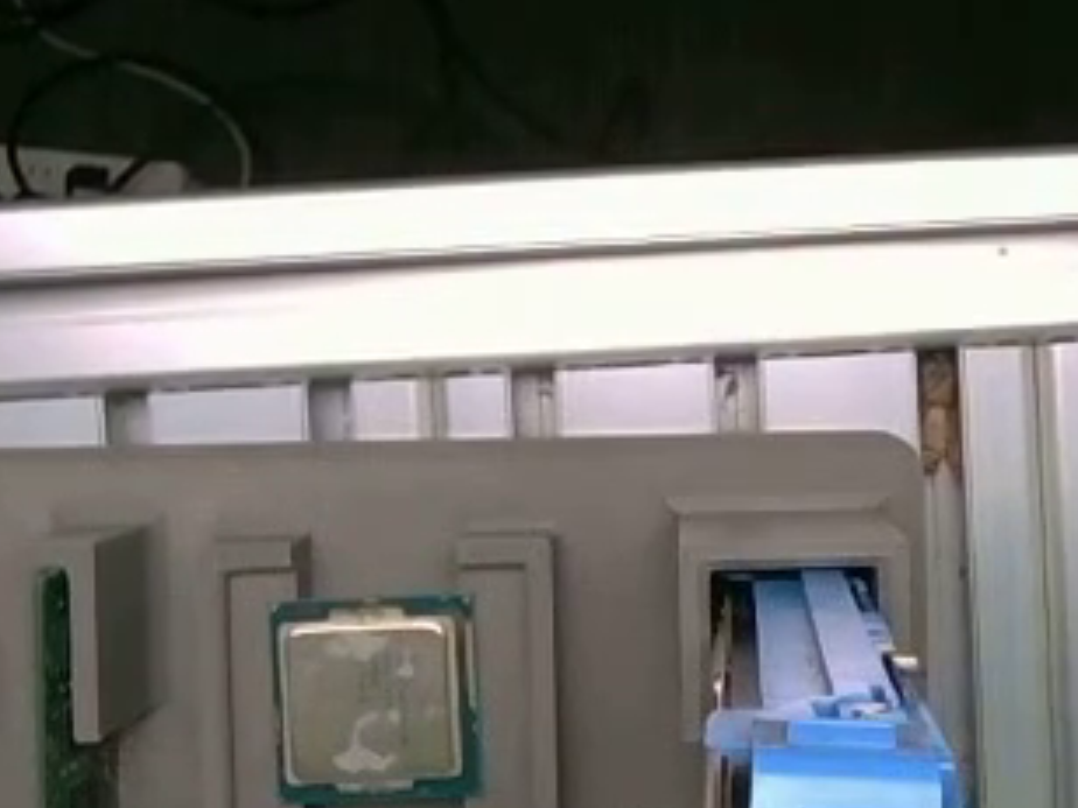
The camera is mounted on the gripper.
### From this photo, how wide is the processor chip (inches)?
1.4in

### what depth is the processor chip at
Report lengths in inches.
9.9in

